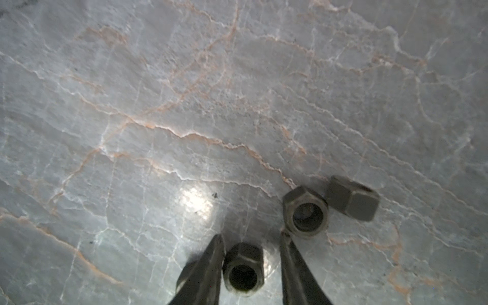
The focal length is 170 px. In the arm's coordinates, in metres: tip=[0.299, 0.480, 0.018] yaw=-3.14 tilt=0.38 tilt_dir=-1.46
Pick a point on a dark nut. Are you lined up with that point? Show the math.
Dark nut: at (244, 266)
Where the gripper would land: (256, 248)
Error right in the picture ~ -0.006 m
Error up in the picture ~ -0.009 m
Picture right, in the arm's axes = (cos(yaw), sin(yaw)) = (cos(-3.14), sin(-3.14)) = (-1.000, -0.002)
Picture up, in the arm's axes = (-sin(yaw), cos(yaw)) = (0.002, -1.000)
Move = error right * picture right + error up * picture up = -0.006 * (-1.000, -0.002) + (-0.009) * (0.002, -1.000) = (0.006, 0.009) m
Target = tip + move = (0.299, 0.480) + (0.006, 0.009) = (0.305, 0.489) m
Distance to move = sqrt(0.006**2 + 0.009**2) = 0.011 m
Lined up (within 0.02 m)? 0.011 < 0.02, so yes
